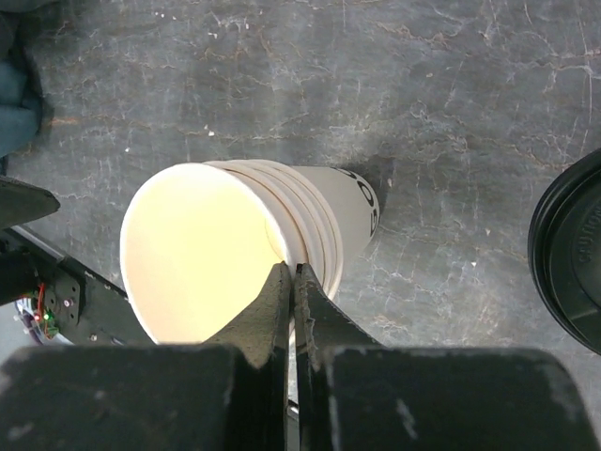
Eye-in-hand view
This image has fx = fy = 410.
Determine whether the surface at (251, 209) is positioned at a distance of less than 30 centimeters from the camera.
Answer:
yes
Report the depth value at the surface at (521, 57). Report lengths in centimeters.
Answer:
23.8 centimeters
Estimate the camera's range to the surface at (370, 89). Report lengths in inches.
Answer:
11.1 inches
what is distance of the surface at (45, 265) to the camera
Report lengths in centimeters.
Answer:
50.3 centimeters
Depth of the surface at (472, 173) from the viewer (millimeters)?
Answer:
264 millimeters
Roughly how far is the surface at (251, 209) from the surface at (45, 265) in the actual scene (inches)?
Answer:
16.3 inches
